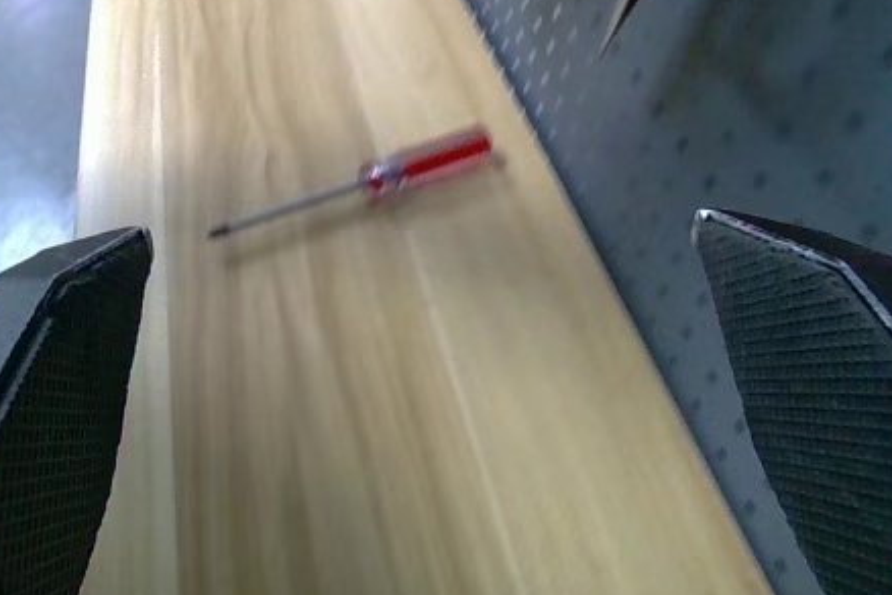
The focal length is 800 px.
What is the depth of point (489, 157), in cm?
50.3
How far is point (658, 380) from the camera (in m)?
0.390
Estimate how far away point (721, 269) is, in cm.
10.0
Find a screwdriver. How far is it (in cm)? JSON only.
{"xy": [459, 151], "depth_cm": 49.3}
